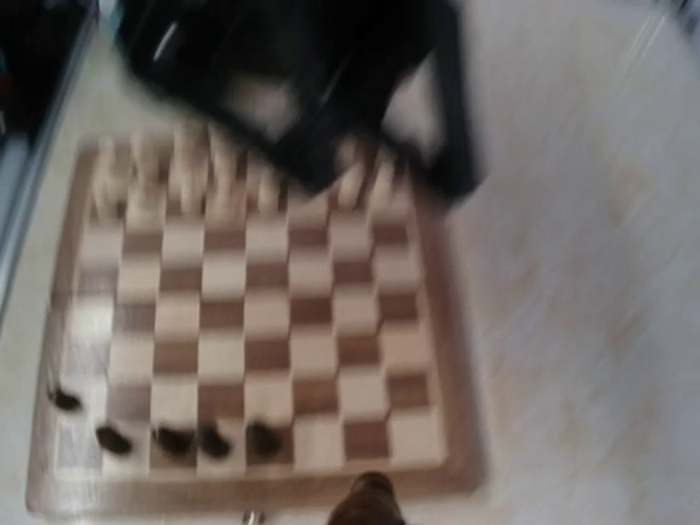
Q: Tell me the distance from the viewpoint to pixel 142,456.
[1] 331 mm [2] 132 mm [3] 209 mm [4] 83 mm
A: [1] 331 mm
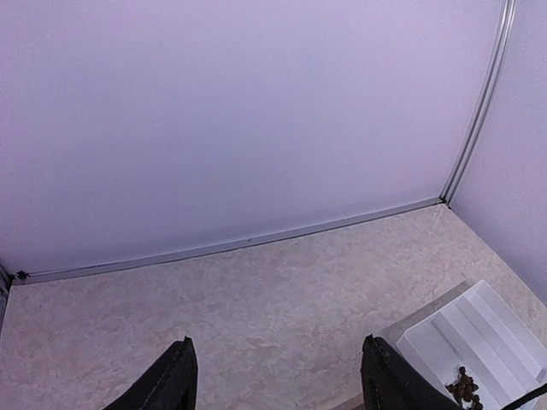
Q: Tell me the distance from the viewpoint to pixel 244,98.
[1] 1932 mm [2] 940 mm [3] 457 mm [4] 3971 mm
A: [3] 457 mm
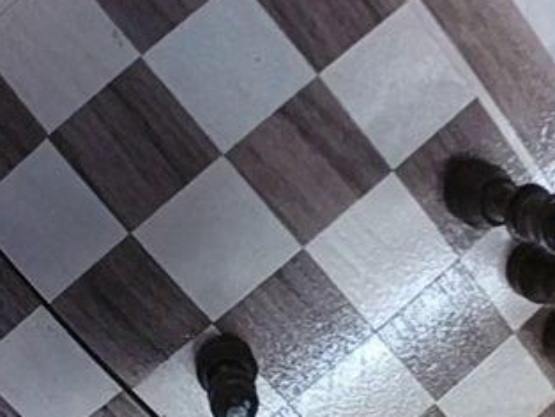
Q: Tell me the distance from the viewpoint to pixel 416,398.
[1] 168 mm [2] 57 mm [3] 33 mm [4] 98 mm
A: [1] 168 mm
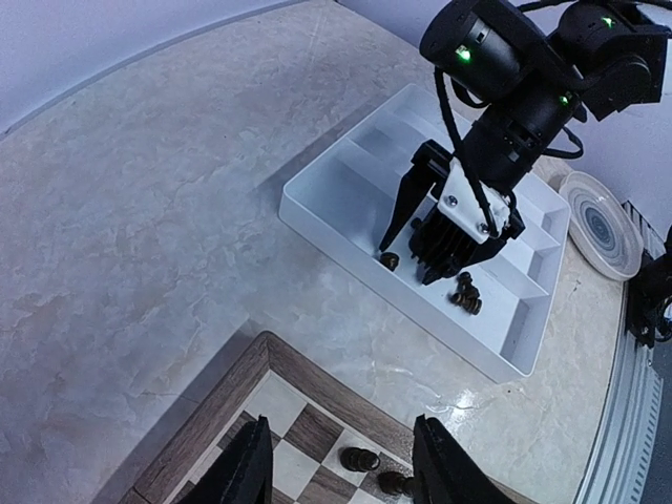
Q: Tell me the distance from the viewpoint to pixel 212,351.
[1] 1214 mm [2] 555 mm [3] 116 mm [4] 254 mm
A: [4] 254 mm
